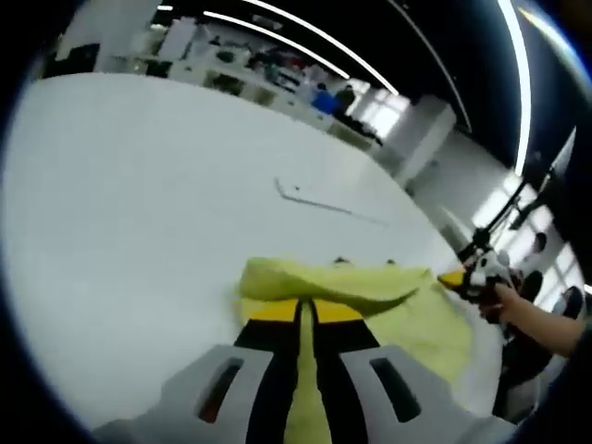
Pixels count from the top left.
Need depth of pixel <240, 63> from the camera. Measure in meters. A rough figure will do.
3.74 m.

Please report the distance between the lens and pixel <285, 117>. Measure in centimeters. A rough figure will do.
Around 71 cm.

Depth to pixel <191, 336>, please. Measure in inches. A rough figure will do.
Roughly 4 in.

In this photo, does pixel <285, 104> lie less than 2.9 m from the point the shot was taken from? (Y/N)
Y.

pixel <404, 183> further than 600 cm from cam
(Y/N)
N.

